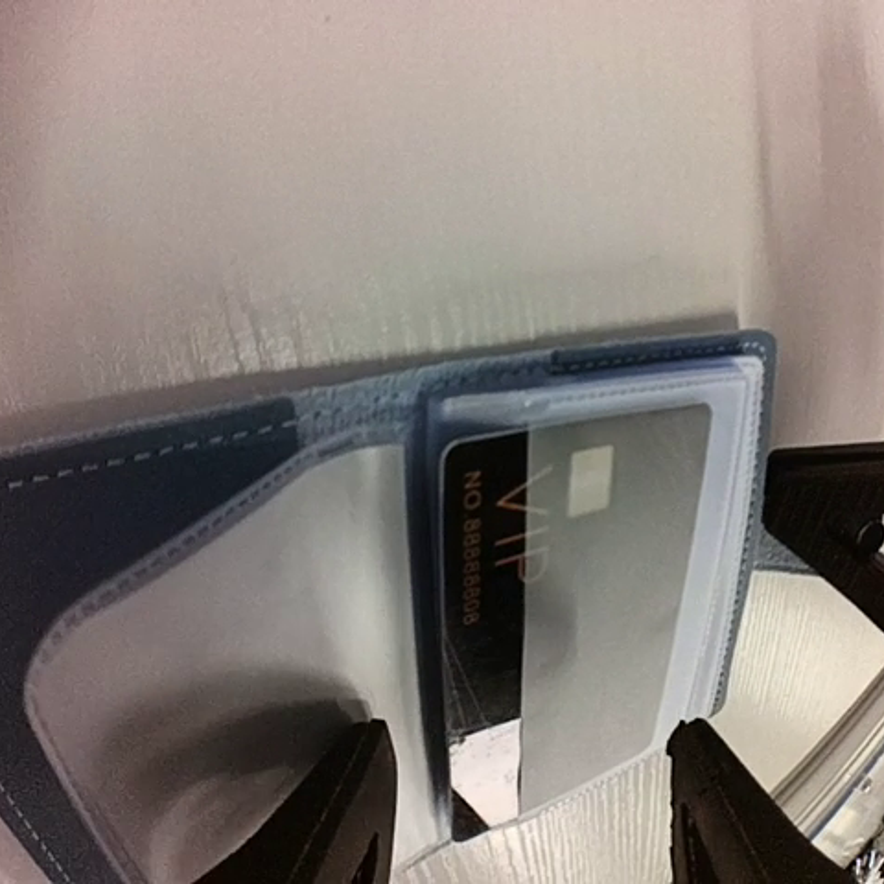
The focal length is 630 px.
Which direction, right or left, would you tug the dark credit card @ (575, 582) to get it nearer the middle of the image? left
To blur out the dark credit card @ (575, 582) for privacy, which half of the image can stay sharp, left or right? left
